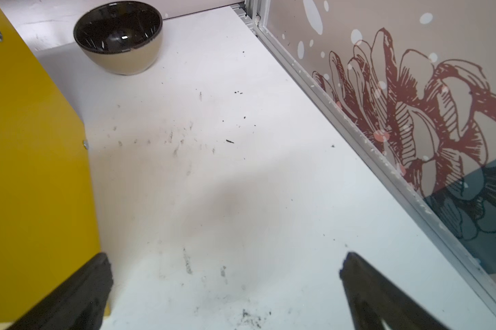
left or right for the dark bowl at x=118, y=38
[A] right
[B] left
B
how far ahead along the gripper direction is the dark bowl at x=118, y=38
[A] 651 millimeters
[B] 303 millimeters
B
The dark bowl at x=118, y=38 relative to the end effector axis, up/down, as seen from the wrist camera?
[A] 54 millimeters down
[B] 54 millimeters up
B
